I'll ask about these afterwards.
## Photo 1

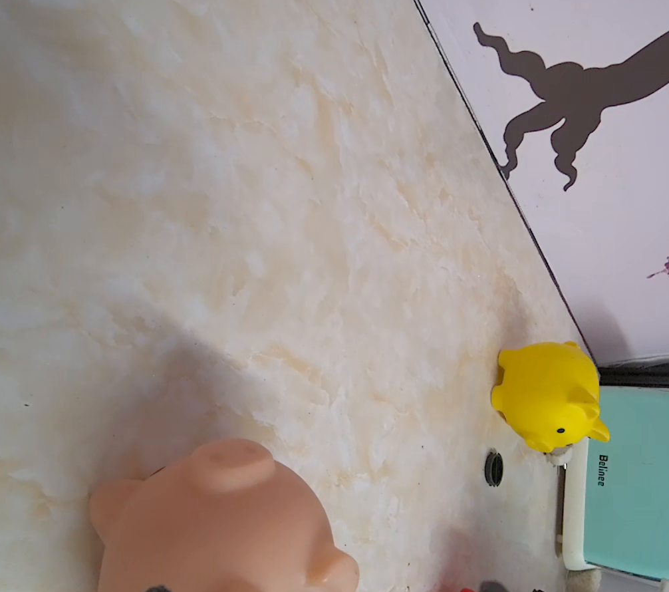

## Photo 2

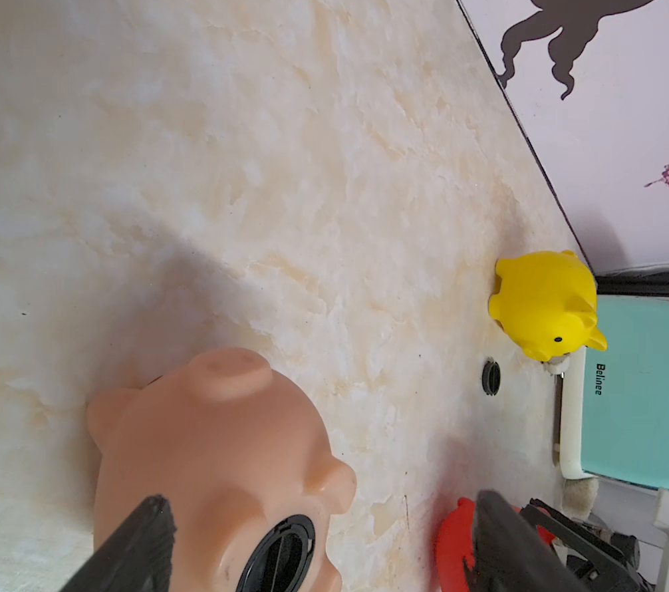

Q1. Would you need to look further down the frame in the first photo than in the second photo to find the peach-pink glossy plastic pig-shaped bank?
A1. yes

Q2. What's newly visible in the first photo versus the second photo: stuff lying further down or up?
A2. up

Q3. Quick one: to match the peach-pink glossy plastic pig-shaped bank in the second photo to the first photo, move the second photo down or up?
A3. down

